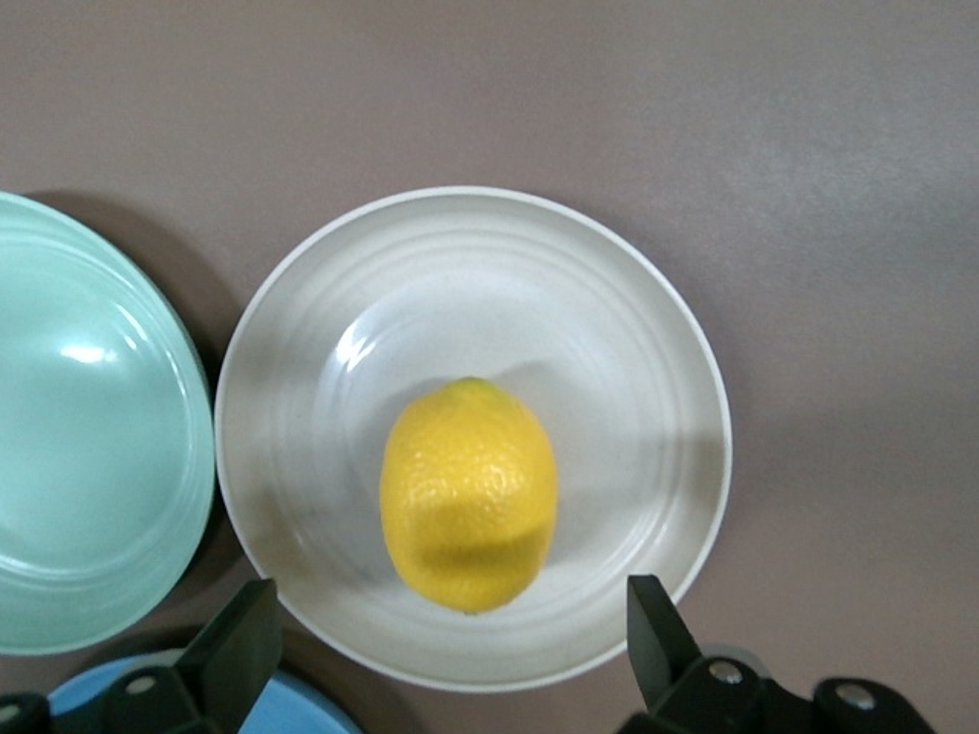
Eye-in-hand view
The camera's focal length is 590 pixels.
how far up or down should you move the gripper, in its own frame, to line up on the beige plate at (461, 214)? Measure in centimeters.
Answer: up by 11.0 centimeters
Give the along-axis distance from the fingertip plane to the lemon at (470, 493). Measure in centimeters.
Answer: 2.3 centimeters
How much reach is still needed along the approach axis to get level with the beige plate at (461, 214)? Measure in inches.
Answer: 2.6 inches
